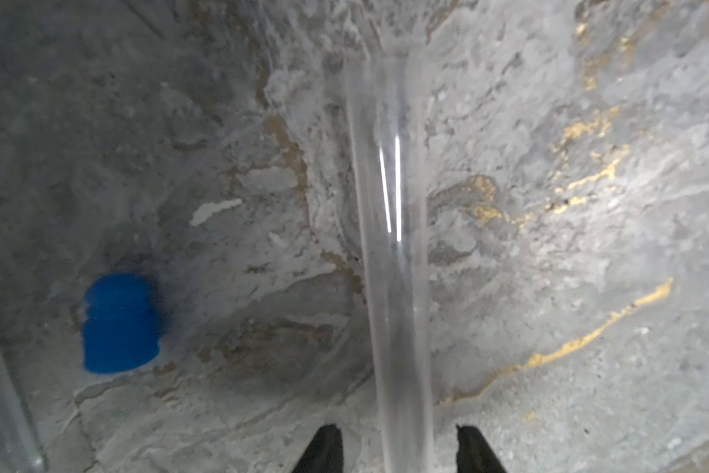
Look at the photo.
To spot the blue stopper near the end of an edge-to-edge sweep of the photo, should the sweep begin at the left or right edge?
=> Right
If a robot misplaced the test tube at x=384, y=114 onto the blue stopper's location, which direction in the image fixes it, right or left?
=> Right
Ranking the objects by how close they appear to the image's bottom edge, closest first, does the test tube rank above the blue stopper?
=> No
